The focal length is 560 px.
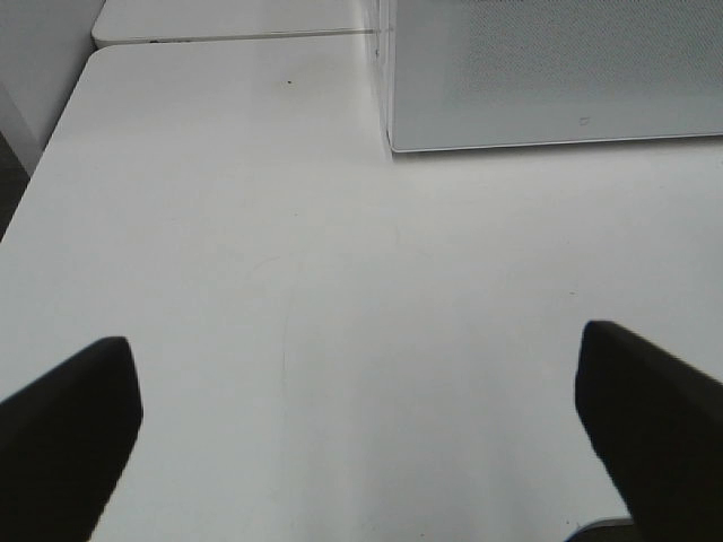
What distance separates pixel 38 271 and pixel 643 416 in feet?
1.568

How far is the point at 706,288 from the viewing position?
43.2 centimetres

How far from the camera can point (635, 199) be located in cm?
49.7

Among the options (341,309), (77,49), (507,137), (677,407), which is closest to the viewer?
(677,407)

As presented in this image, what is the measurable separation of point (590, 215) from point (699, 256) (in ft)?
0.289

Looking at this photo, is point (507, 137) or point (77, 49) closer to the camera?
point (507, 137)

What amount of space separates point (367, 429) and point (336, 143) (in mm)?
297

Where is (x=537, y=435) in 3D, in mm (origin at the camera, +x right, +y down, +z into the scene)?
(114, 121, 360)

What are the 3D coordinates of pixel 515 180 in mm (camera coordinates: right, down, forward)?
(145, -61, 518)

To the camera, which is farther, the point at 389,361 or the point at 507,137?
the point at 507,137

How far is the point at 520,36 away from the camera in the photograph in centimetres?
44.4

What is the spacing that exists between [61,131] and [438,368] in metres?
0.461

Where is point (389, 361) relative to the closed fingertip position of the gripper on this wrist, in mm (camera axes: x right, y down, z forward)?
(21, 51, 276)

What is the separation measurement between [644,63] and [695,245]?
0.513 feet

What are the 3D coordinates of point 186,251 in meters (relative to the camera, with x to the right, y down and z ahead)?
(-0.145, 0.004, 0.471)

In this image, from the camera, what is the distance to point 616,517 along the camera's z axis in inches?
12.92

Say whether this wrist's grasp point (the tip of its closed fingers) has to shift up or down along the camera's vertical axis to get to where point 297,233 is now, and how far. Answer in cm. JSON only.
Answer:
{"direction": "up", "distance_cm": 4.3}

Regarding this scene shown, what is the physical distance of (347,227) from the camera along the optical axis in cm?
48.4

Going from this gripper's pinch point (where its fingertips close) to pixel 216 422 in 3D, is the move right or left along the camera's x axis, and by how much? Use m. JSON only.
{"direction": "left", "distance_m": 0.095}

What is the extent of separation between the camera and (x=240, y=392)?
1.262 ft

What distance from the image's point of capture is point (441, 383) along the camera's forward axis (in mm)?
385

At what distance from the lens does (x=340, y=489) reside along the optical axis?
1.119 feet

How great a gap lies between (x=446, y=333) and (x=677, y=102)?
0.304m

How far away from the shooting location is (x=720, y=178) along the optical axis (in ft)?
1.677

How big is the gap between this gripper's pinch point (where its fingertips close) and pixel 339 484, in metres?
0.250

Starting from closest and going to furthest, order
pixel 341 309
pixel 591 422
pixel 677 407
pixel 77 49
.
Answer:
pixel 677 407
pixel 591 422
pixel 341 309
pixel 77 49

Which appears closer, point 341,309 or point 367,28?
point 341,309
